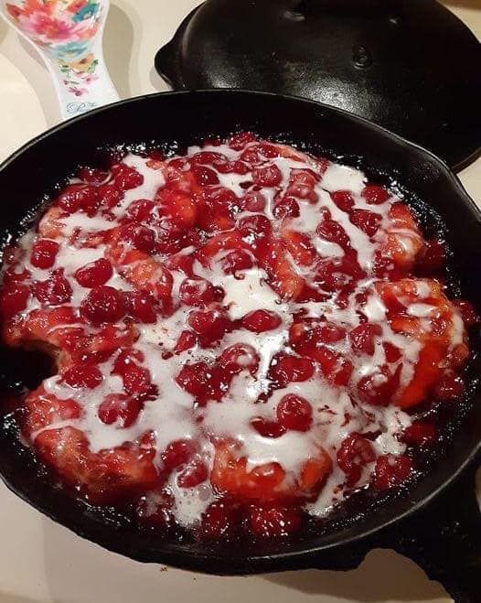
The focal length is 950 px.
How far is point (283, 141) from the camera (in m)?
0.511
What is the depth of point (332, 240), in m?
0.466
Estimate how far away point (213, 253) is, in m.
0.459
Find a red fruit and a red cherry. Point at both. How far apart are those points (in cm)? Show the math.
Red fruit: pixel (355, 457), depth ≈ 41.1 cm
Red cherry: pixel (273, 521), depth ≈ 39.8 cm
Gap across the image ≈ 4.3 cm
Depth gap = 41.1 - 39.8 = 1.3 cm
Straight-line distance = sqrt(gap across the image^2 + depth gap^2) = sqrt(4.3^2 + 1.3^2) = 4.5 cm
